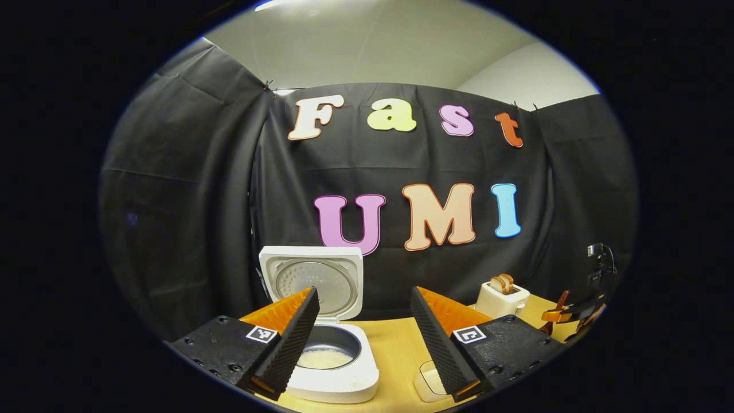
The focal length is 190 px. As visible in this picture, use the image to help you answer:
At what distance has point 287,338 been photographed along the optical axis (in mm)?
68

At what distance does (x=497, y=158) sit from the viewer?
72.4cm

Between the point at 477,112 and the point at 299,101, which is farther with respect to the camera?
the point at 299,101

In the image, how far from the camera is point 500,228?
0.693 m

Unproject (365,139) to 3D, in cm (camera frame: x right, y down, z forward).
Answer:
(-0.6, -37.0, 80.0)

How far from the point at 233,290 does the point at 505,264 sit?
1.233 meters

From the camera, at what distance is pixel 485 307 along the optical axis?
0.492 m

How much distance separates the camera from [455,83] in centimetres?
130.6

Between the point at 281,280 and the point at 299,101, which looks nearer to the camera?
the point at 281,280

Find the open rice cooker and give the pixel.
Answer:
(332, 350)

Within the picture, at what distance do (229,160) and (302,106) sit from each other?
1.805 feet

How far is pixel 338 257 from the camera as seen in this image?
37.5 centimetres

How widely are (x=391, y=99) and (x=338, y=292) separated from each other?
998 millimetres

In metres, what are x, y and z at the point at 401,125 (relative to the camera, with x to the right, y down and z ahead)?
(0.164, -0.451, 0.784)

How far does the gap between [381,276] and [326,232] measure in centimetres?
32.0

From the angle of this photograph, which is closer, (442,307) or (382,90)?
(442,307)

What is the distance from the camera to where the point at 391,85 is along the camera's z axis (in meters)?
0.823

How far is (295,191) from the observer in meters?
0.804
